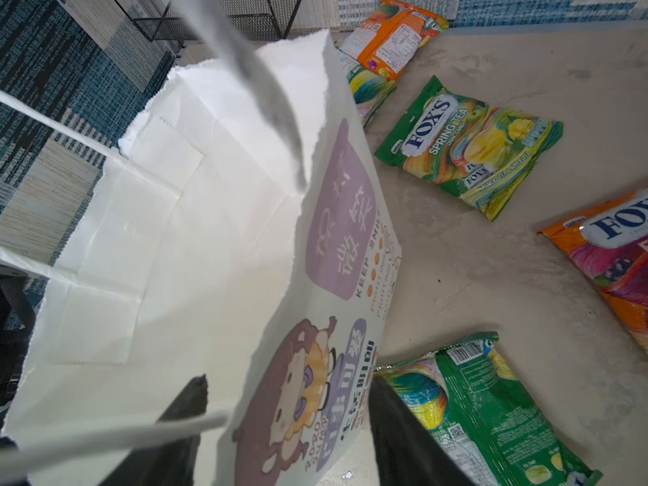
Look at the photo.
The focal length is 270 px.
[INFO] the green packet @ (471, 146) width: 165 mm
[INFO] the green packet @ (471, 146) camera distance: 334 mm
